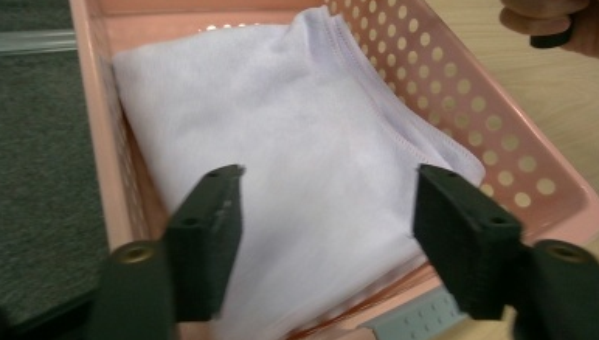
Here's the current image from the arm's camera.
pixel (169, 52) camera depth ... 8.0 inches
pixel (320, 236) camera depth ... 6.3 inches
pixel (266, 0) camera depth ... 12.3 inches
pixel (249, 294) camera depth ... 5.7 inches
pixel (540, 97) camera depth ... 14.5 inches
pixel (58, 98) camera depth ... 36.7 inches
